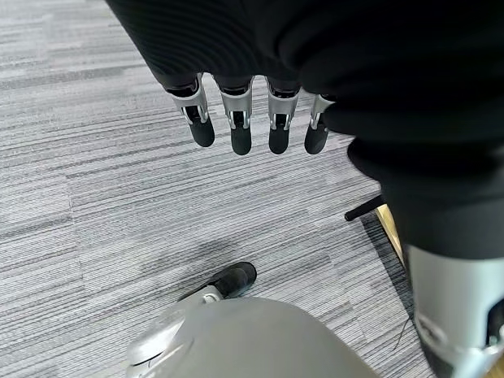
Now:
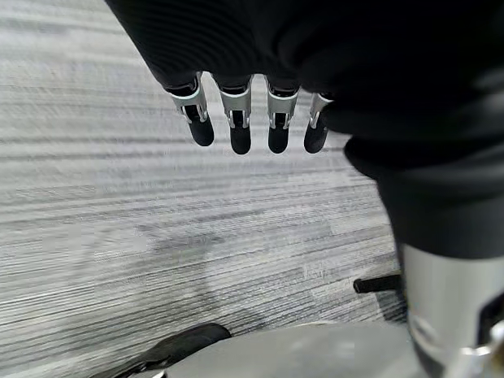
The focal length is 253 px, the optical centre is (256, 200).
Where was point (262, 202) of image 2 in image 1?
[274, 170]
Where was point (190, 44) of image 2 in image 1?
on the gripper
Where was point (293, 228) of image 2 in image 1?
[298, 184]
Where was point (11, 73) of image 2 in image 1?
[100, 109]
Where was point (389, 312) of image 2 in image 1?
[372, 231]
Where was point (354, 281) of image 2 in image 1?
[345, 214]
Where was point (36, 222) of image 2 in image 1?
[145, 199]
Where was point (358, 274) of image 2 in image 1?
[348, 209]
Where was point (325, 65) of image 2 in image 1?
on the gripper
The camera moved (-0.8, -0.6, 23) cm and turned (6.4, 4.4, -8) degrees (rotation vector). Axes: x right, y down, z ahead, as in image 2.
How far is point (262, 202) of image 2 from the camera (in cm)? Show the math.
Same point in image 1: (274, 170)
Lens distortion: small
With the camera's turn undone = (274, 170) rotated by (-6.4, -4.4, 8) degrees = (257, 200)
Parallax in x = 257 - 262 = -5 px, too small to triangulate
Depth by eye ~ 49.2 cm
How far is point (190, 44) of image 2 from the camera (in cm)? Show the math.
Same point in image 1: it moves with the camera, so can't triangulate
Depth by eye ~ 7.8 cm
